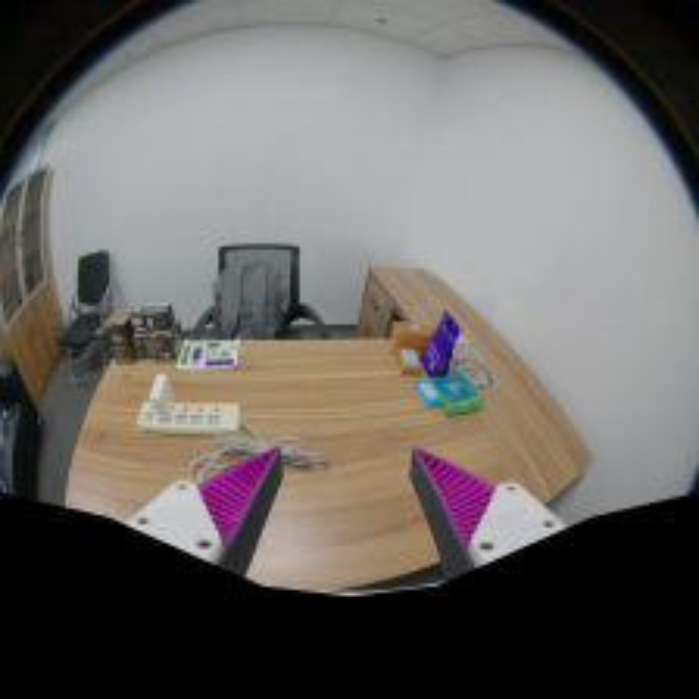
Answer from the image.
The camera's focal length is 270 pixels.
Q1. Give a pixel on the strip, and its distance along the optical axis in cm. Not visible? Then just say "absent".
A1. (188, 410), 54cm

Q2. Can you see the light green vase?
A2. No.

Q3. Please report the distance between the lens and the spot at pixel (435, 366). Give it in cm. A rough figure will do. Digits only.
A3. 81

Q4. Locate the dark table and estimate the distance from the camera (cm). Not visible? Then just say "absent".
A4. absent

